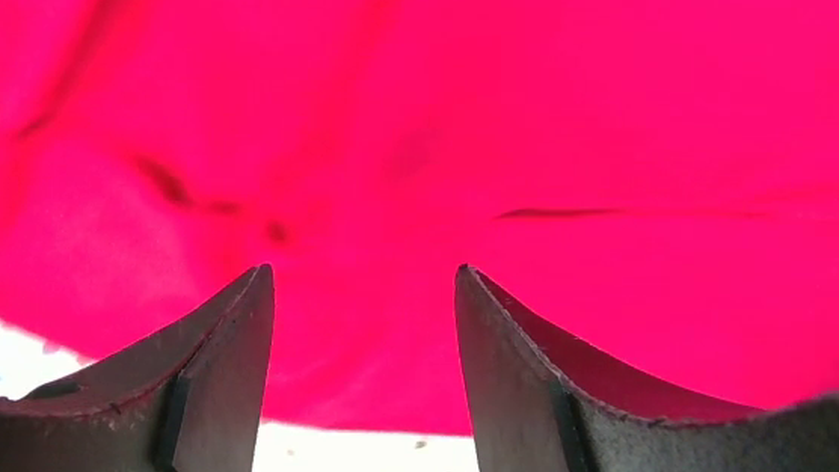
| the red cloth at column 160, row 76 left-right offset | left 72 millimetres |
